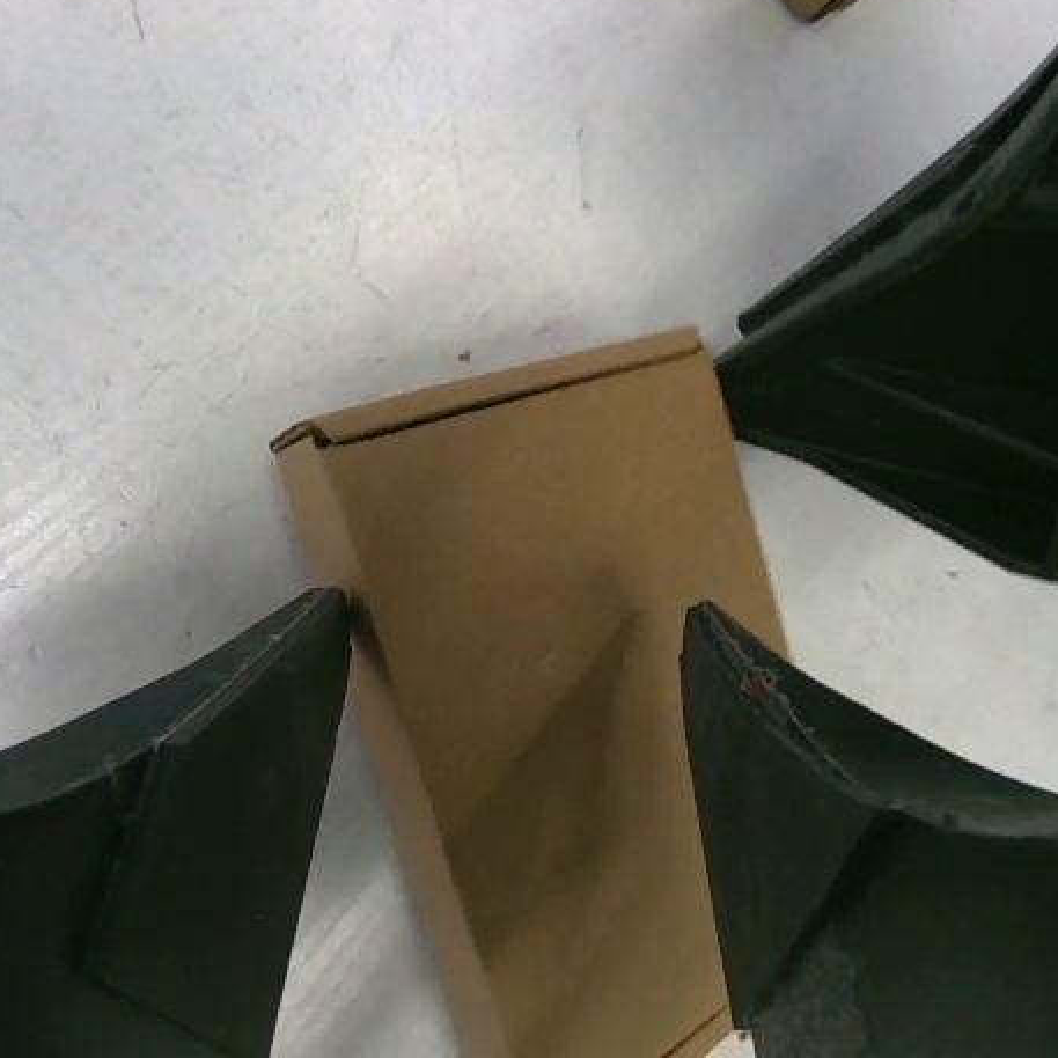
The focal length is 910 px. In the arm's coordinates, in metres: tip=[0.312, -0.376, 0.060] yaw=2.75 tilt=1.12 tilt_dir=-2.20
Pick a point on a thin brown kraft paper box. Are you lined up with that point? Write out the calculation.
Thin brown kraft paper box: at (524, 524)
Spot straight below the gripper: (492, 620)
Error right in the picture ≈ 0.006 m
Error up in the picture ≈ 0.018 m
Picture right, in the arm's axes = (cos(yaw), sin(yaw)) = (cos(2.75), sin(2.75)) = (-0.924, 0.382)
Picture up, in the arm's axes = (-sin(yaw), cos(yaw)) = (-0.382, -0.924)
Move = error right × picture right + error up × picture up = 0.006 × (-0.924, 0.382) + 0.018 × (-0.382, -0.924) = (-0.012, -0.014) m
Target = tip + move = (0.312, -0.376) + (-0.012, -0.014) = (0.300, -0.390) m
Length of the move = √((-0.012)² + (-0.014)²) = 0.018 m
Lined up (within 0.02 m)? 0.018 < 0.02, so yes
